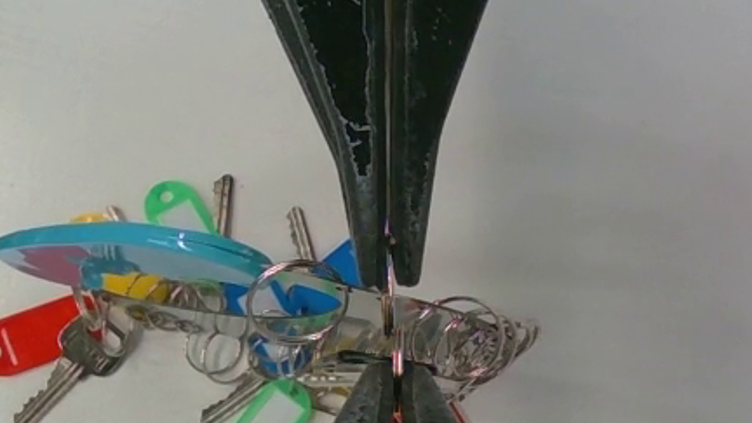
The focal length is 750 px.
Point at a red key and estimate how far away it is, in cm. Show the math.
Position in the image: (16, 345)
Endpoints: (19, 312), (37, 366)
Size in the image = √((37 − 19)² + (366 − 312)²) = 57 px
Real size ≈ 2.2 cm
Depth = focal length × real size / size in the image = 750 × 2.2 / 57 = 28.9 cm
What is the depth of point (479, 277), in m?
0.346
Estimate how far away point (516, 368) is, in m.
0.342
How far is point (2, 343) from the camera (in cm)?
28.6
